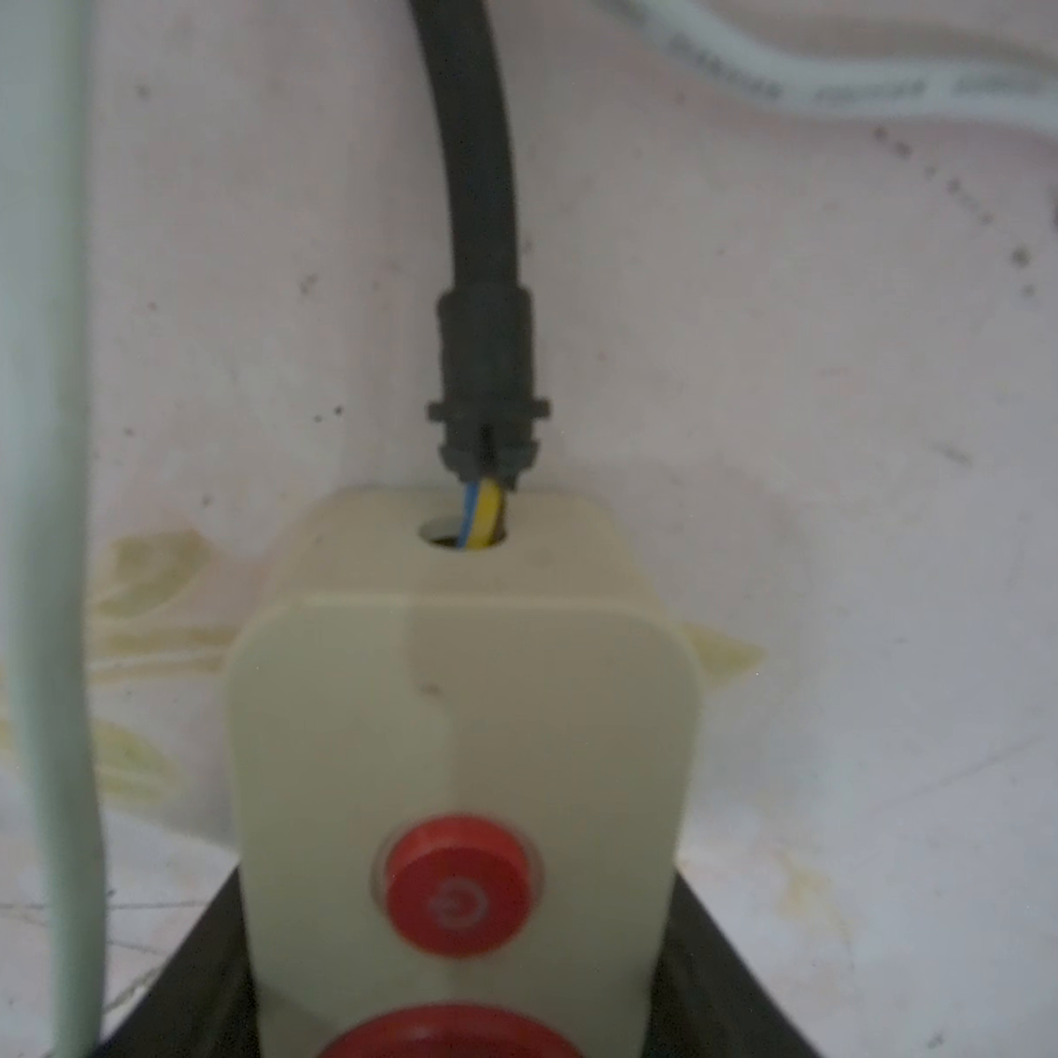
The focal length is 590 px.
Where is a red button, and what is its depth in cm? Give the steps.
Position in the image: (456, 872)
Edges: (383, 886), (533, 886)
Size in pixels = 533 - 383 = 150 px
Actual size ≈ 1.7 cm
Depth = focal length × actual size / size in pixels = 590 × 1.7 / 150 = 6.7 cm
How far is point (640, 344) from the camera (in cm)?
7.8
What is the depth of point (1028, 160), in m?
0.072
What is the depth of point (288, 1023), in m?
0.072
